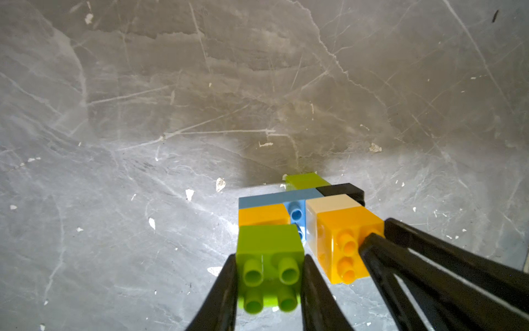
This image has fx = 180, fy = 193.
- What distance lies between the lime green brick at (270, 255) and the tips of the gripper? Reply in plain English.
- Around 0.6 inches to the lime green brick at (270, 255).
